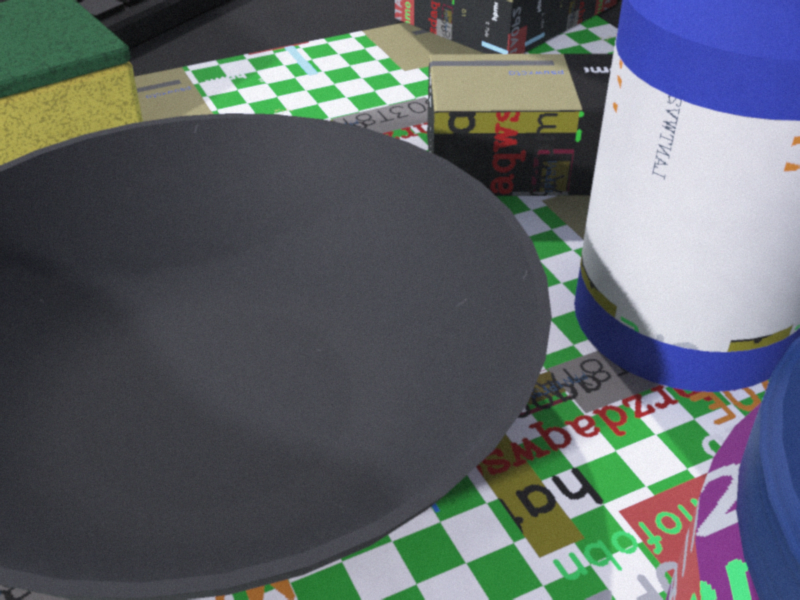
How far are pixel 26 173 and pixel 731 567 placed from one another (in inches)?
8.71

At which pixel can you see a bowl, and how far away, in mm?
(246, 350), 261 mm

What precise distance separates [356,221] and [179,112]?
5.10 inches

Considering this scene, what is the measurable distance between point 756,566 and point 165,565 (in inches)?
5.22

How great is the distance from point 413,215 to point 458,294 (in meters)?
0.031

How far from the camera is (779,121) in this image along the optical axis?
20.2cm

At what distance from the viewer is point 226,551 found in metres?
0.205

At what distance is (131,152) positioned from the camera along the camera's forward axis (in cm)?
27.9

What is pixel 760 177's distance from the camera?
21.1 centimetres

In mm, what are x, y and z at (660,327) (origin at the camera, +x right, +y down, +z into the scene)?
(68, 7, 245)

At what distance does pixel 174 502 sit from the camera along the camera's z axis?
0.221 metres

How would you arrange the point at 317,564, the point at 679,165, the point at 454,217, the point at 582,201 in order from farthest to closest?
1. the point at 582,201
2. the point at 454,217
3. the point at 679,165
4. the point at 317,564

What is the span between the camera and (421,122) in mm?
366

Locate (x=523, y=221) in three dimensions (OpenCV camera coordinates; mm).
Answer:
(41, -26, 315)

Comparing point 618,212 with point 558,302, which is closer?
point 618,212

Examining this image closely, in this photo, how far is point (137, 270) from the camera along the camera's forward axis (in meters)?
0.277

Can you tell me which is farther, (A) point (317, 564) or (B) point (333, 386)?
(B) point (333, 386)

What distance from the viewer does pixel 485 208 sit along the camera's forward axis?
0.821 feet
